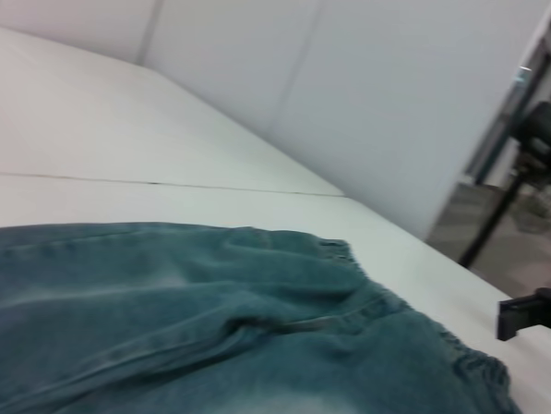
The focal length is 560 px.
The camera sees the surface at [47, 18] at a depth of 1.076 m.
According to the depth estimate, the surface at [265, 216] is 0.693 m from the camera.
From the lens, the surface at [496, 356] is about 0.596 m away.
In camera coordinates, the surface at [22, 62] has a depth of 0.874 m.
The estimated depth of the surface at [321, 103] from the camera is 1.076 m.
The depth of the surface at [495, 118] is 0.920 m.
